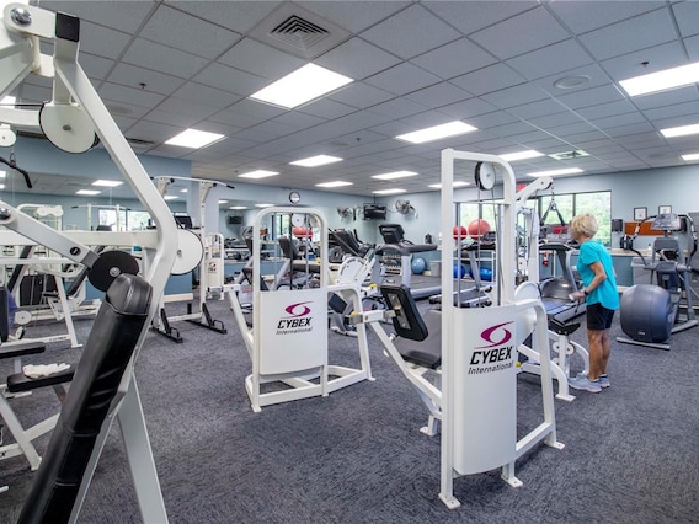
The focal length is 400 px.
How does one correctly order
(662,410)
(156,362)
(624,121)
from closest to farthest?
(662,410)
(156,362)
(624,121)

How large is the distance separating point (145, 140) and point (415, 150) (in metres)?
4.45

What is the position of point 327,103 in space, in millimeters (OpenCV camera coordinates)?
(-250, -1868, 4747)

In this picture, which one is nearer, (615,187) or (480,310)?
(480,310)

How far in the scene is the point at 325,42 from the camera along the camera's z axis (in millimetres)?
3299

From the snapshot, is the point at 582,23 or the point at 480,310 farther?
the point at 582,23

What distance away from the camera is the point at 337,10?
112 inches

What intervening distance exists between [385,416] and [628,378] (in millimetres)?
2335

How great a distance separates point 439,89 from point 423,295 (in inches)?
160

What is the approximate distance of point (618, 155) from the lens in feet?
24.3

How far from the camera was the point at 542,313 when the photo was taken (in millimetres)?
2256

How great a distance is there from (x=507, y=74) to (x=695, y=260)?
587 centimetres

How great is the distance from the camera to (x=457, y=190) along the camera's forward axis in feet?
38.8

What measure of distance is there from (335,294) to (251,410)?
2.29 metres

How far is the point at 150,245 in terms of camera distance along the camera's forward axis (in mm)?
1199

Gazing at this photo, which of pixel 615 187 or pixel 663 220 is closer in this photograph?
pixel 663 220

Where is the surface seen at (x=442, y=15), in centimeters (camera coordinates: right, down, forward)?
(68, -180, 290)

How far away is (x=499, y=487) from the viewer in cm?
201

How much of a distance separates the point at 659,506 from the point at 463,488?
2.90ft

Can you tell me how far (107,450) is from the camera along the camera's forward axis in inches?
94.7

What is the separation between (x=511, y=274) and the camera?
203cm

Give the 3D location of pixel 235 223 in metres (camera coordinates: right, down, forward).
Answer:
(-4.79, -1.63, 17.05)

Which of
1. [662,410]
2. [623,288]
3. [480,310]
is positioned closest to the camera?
[480,310]
